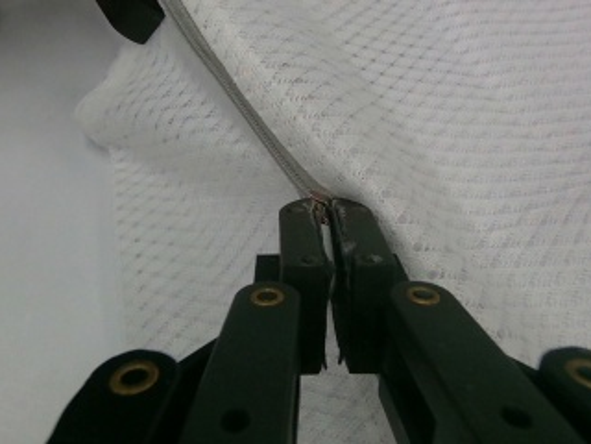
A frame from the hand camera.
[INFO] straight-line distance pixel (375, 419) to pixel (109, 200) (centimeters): 13
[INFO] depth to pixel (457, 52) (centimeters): 16
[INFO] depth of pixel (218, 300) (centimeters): 13
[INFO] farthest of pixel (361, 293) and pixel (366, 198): pixel (366, 198)
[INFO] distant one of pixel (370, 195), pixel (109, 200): pixel (109, 200)
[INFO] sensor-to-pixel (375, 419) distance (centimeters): 11
